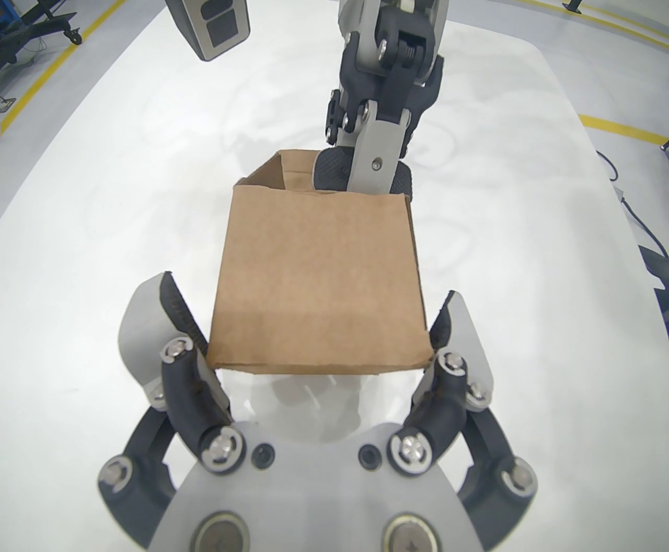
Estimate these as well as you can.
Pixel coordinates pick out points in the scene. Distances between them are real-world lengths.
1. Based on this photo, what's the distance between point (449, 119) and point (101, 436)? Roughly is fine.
41 cm
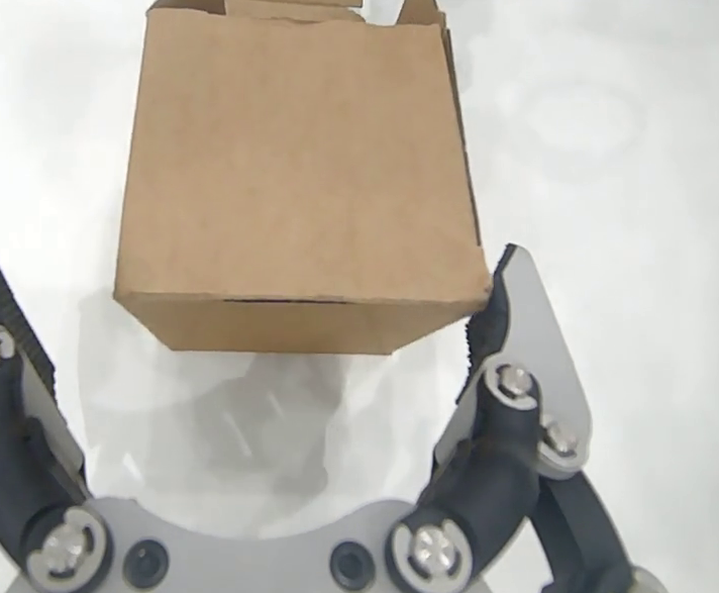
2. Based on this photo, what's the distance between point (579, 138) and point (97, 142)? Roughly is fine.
22 cm
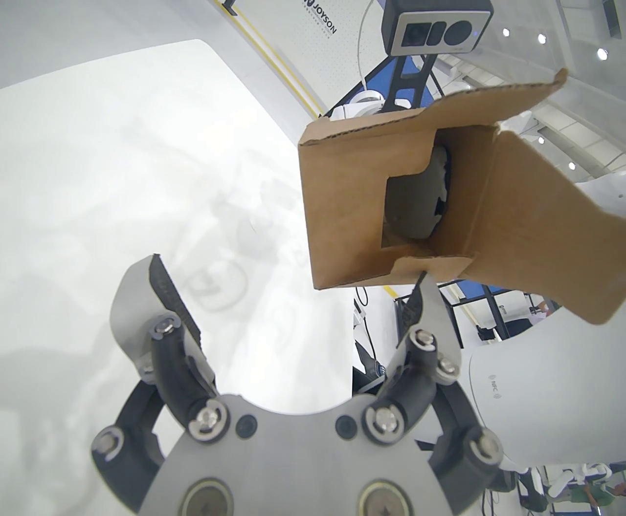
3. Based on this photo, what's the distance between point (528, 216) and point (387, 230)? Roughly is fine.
6 cm
